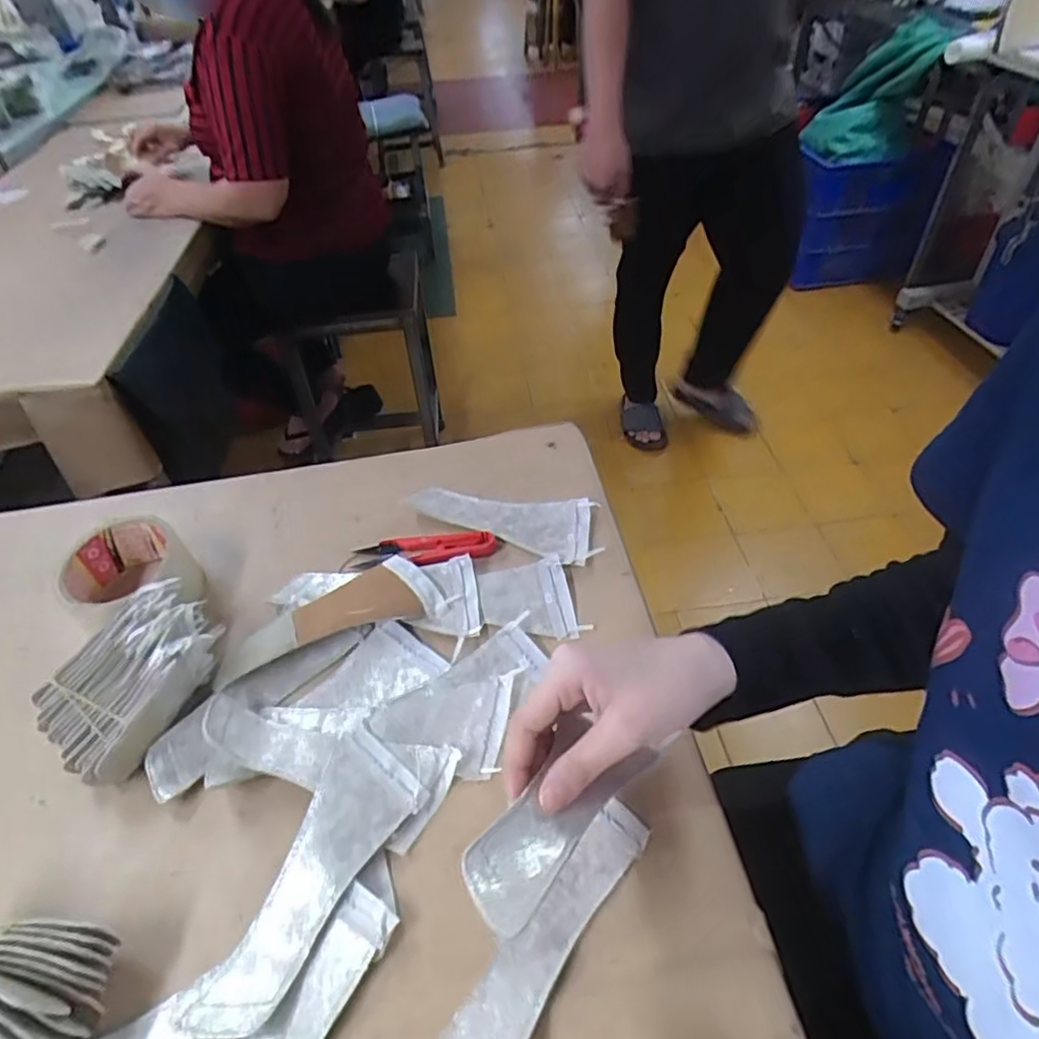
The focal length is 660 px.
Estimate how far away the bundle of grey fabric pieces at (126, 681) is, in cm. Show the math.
Edge pixels: (206, 610), (60, 757)
True size ≈ 13.9 cm
Size in pixels = √((206 - 60)² + (757 - 610)²) = 207 px
Distance = focal length · true size / size in pixels = 660 · 13.9 / 207 = 44.3 cm
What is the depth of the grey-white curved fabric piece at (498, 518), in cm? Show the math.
Edge pixels: (407, 502), (592, 514)
True size ≈ 15.7 cm
Size in pixels = √((592 - 407)² + (514 - 502)²) = 185 px
Distance = focal length · true size / size in pixels = 660 · 15.7 / 185 = 56.0 cm
